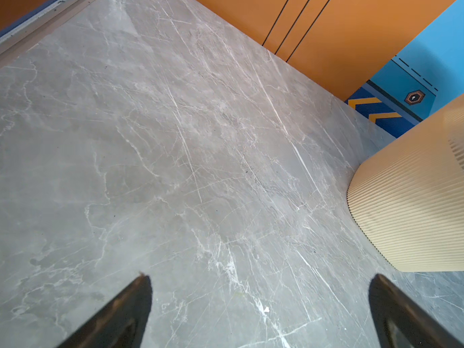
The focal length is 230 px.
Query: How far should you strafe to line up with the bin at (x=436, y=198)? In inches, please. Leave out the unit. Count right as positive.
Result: 10.1
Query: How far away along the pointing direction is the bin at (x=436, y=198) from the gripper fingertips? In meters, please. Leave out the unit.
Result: 0.203
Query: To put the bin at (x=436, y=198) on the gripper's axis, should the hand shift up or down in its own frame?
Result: down
